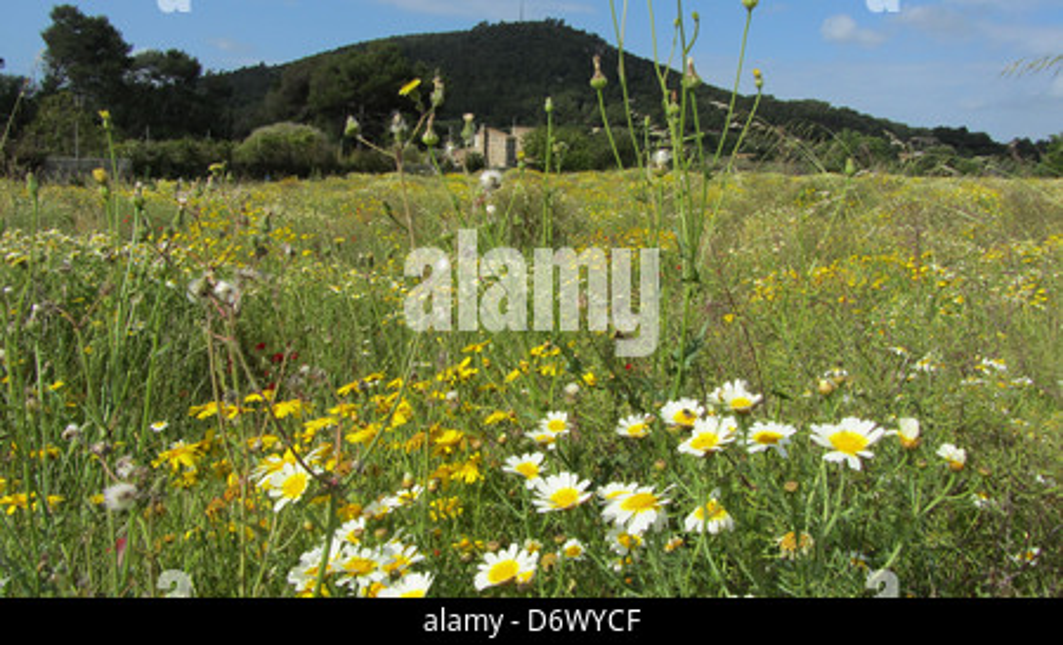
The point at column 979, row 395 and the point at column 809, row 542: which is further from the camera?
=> the point at column 979, row 395
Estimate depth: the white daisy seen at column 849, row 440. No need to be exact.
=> 63 cm
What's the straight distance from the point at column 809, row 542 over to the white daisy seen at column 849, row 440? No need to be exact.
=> 8 cm
